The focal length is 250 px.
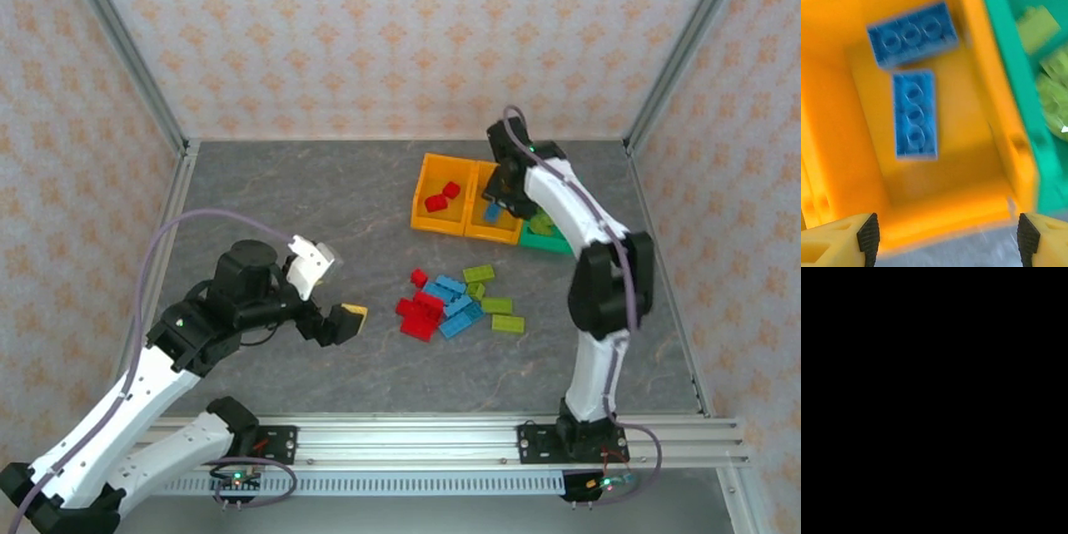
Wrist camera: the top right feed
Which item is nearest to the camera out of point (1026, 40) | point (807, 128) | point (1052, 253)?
point (1052, 253)

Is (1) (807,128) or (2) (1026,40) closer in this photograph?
(1) (807,128)

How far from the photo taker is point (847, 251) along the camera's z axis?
0.226 feet

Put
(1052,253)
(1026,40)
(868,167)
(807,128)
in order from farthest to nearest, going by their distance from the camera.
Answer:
(868,167) → (1026,40) → (807,128) → (1052,253)

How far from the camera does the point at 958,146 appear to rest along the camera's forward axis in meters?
0.209

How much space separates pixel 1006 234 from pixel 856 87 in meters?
0.177

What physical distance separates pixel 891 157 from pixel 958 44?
108mm

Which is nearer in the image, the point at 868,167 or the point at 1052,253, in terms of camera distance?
the point at 1052,253

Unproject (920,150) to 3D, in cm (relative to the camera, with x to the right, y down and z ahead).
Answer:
(-1.0, 1.3, 19.1)

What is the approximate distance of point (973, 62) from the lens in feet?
0.549

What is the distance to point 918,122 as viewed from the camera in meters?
0.189

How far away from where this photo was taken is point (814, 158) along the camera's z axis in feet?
0.472

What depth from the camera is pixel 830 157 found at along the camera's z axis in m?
0.155

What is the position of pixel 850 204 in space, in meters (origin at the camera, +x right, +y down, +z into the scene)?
(-0.052, 0.044, 0.159)

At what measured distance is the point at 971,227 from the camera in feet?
0.563

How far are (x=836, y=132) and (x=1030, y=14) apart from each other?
0.498ft

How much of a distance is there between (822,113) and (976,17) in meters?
0.108

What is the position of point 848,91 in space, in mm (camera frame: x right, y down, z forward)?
(-67, -33, 202)

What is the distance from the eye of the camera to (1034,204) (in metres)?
0.157

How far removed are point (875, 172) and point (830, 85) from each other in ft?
0.249

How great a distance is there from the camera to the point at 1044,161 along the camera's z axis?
0.126 metres

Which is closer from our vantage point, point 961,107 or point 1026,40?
point 1026,40
